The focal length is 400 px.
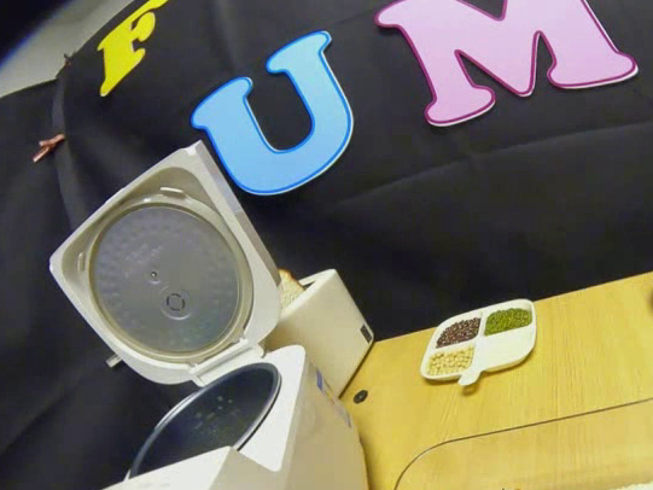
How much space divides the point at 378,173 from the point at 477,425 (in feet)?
1.580

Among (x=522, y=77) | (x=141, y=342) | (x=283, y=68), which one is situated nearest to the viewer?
(x=141, y=342)

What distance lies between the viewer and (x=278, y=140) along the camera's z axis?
2.298ft

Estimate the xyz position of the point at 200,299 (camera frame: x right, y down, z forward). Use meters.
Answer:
(-0.141, 0.058, 0.411)

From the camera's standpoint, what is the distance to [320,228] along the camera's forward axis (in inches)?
28.82

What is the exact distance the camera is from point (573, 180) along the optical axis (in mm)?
516

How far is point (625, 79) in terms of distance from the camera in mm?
434

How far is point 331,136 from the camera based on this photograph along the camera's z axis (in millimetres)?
667

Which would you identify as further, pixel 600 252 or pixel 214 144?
pixel 214 144

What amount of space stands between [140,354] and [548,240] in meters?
0.630

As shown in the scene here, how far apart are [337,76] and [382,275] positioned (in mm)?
423

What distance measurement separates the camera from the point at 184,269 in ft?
1.311

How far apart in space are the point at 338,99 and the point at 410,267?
1.205 feet

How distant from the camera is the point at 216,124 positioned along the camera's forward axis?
71.9cm

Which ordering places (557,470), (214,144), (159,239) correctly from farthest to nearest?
(214,144) → (159,239) → (557,470)

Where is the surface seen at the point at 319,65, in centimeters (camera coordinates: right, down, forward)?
(-4.6, -36.4, 63.7)

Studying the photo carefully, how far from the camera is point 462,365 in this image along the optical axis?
42.1cm

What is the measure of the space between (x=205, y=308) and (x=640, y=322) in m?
0.490

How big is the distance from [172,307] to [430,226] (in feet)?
1.419

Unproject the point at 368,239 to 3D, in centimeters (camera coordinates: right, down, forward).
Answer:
(7.5, -1.0, 69.9)

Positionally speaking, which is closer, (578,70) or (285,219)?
(578,70)

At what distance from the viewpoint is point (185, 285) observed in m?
0.407

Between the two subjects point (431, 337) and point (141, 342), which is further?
point (431, 337)
